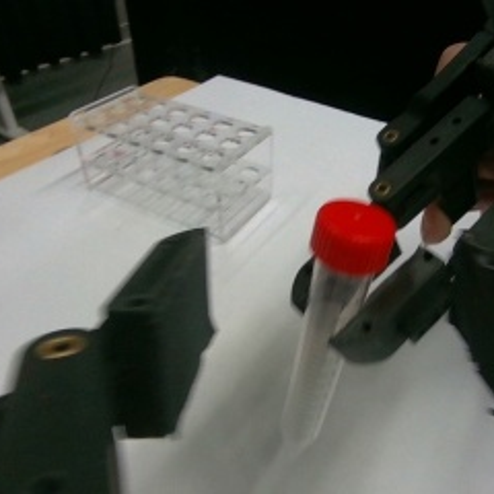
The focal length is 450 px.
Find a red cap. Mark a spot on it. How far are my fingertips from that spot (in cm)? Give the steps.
Where the fingertips would meet: pixel (328, 277), depth ≈ 11.4 cm
Red cap: pixel (355, 227), depth ≈ 11.1 cm
Ahead = object depth - fingertip depth = 11.1 - 11.4 = -0.3 cm
Right of the fingertips ≈ 0.6 cm
Down from the fingertips ≈ -1.2 cm
Straight-line distance = √(ahead² + right² + down²) = √((-0.3)² + 0.6² + (-1.2)²) = 1.4 cm
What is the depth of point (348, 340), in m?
0.126
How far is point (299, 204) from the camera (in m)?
0.419
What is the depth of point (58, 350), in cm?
6.8
